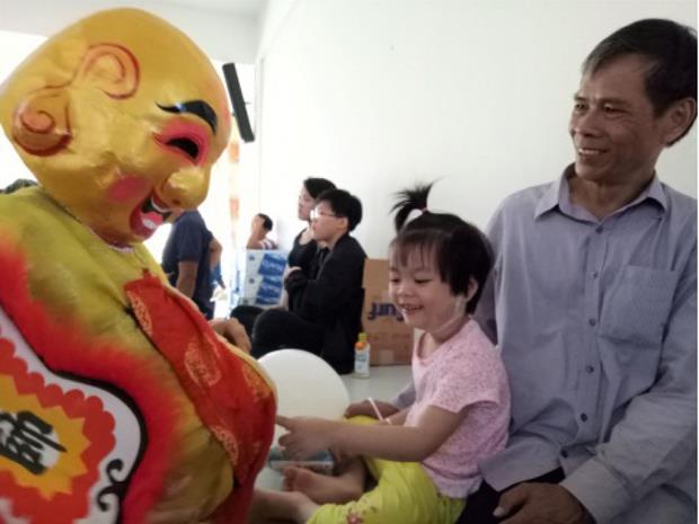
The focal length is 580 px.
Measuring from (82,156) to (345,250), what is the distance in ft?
5.16

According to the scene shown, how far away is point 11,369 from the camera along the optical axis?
611mm

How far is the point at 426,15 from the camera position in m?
2.06

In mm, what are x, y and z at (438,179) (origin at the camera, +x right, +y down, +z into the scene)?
(302, -281, 1983)

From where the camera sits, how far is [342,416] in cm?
140

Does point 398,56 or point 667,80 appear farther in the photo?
point 398,56

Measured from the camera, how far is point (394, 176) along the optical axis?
2361mm

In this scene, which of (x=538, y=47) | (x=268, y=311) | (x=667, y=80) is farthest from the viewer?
(x=268, y=311)

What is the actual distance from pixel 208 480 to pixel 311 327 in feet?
4.90

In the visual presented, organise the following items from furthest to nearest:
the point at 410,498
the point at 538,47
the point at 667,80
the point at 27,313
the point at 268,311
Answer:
the point at 268,311 > the point at 538,47 > the point at 410,498 > the point at 667,80 > the point at 27,313

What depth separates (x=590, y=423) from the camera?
926 millimetres

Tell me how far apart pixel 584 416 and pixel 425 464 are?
0.30 metres

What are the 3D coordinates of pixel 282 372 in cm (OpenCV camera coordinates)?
(-15, 25, 132)

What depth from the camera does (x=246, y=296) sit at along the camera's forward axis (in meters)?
3.38

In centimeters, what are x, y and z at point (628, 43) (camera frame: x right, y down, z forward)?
(42, -33, 87)

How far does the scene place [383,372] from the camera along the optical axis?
2.20 metres

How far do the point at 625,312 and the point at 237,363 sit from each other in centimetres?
59

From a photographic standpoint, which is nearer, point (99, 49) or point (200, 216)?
point (99, 49)

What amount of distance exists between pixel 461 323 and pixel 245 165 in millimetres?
4091

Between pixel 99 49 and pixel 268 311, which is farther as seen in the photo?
pixel 268 311

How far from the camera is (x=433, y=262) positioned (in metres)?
1.05

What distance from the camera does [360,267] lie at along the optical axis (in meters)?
2.20

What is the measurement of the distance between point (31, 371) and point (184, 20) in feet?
14.1
